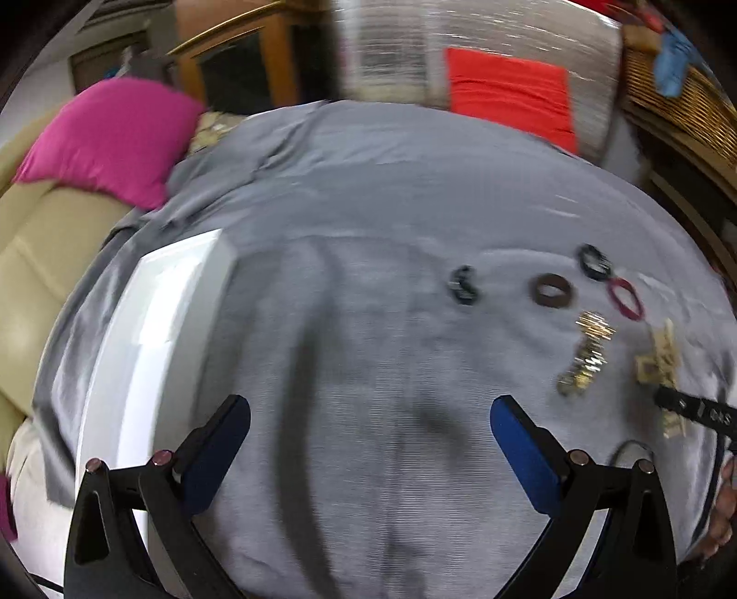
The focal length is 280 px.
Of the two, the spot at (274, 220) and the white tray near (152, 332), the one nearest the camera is the white tray near (152, 332).
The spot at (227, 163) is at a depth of 43.5cm.
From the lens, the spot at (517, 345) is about 20.7cm away.
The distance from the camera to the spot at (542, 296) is 23.0cm.
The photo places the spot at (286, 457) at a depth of 16.9cm.
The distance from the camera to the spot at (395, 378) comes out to 19.7cm.
